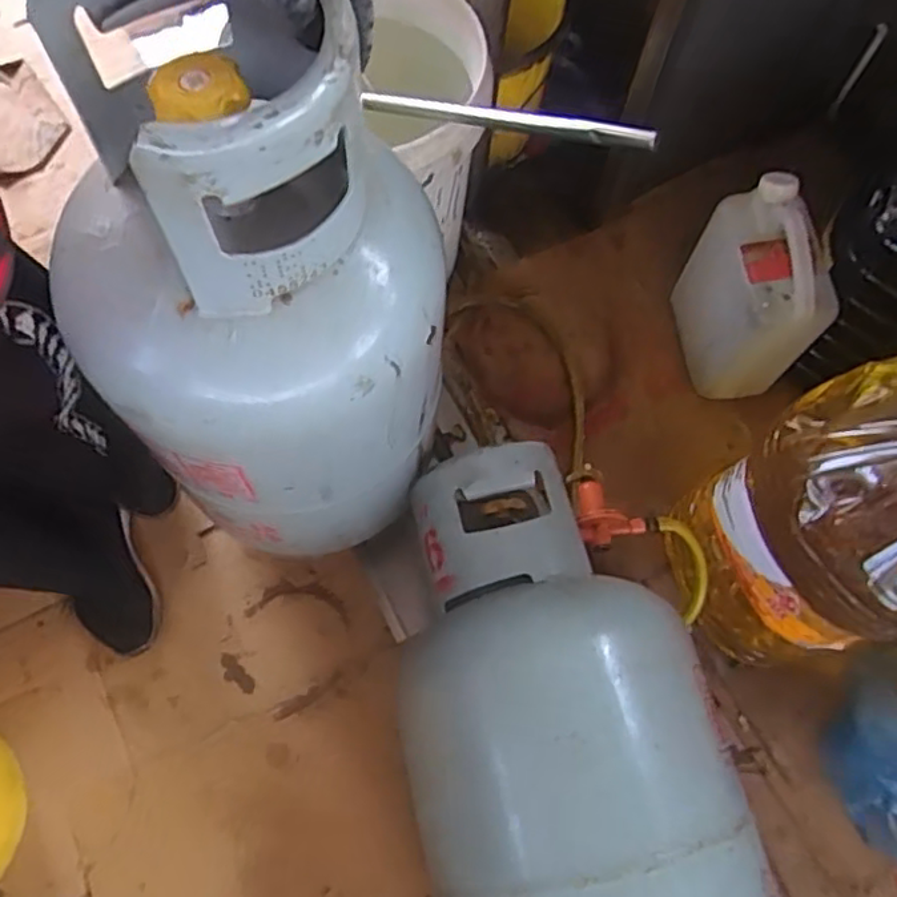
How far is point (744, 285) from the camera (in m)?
0.943
